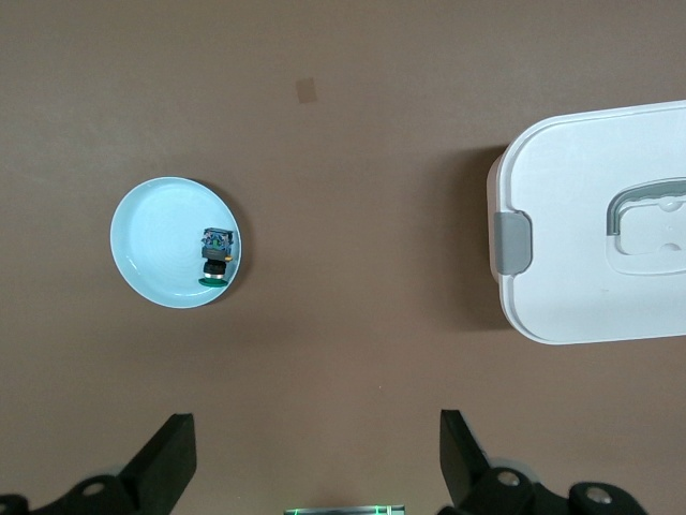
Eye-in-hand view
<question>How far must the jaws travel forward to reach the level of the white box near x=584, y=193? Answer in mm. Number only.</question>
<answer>254</answer>
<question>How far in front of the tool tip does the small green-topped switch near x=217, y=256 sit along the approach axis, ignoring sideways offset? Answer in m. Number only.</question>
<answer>0.404</answer>
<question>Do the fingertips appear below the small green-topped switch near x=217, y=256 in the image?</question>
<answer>yes</answer>
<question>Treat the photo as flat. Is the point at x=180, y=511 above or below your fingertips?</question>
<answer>below</answer>
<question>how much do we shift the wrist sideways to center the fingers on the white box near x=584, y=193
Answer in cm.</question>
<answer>24.5 to the right</answer>
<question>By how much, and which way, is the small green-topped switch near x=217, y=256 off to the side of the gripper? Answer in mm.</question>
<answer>166 to the left</answer>
